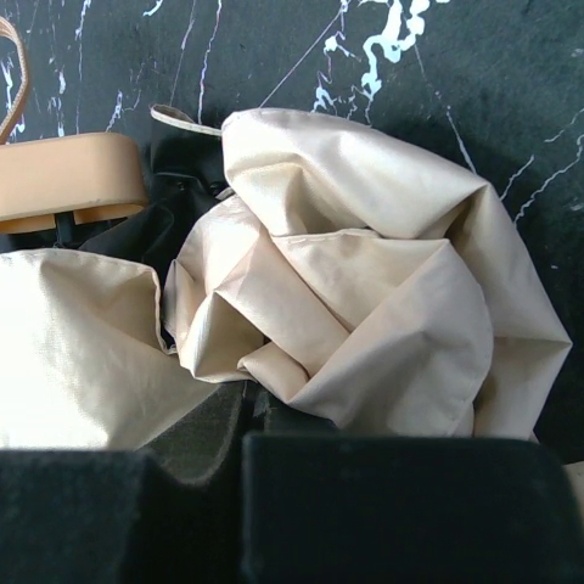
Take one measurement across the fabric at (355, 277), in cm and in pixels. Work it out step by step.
Real size ≈ 7.9 cm
Endpoints: (198, 223), (567, 350)
Size in the image = sqrt((567 - 198)^2 + (350 - 223)^2) = 390 px
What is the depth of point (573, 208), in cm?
8.9
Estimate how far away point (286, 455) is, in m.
0.033
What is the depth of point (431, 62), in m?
0.099
